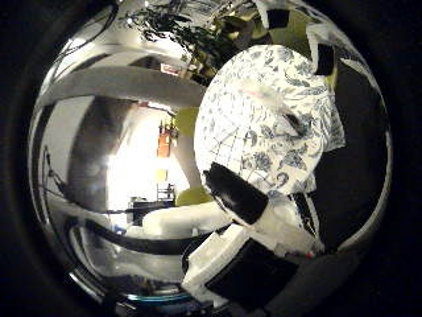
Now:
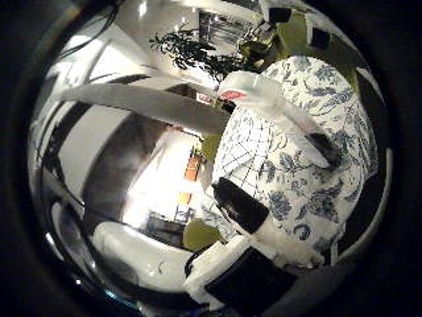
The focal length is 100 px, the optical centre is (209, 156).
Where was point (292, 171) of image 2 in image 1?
[270, 137]
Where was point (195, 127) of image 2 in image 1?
[165, 101]
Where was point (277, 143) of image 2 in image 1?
[258, 116]
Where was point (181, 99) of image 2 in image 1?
[148, 72]
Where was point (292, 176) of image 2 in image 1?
[271, 141]
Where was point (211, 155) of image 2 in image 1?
[189, 128]
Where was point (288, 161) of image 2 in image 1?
[267, 131]
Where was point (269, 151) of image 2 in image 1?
[252, 122]
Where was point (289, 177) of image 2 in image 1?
[269, 142]
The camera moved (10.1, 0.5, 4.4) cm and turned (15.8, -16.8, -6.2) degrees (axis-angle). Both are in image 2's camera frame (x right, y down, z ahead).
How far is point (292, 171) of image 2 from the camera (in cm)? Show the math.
Match in image 1: (270, 137)
Lens distortion: too large to triangulate
Depth by eye: about 21.1 cm
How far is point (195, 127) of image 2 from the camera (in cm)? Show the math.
Match in image 1: (165, 101)
Lens distortion: too large to triangulate
Depth by eye: about 209.1 cm
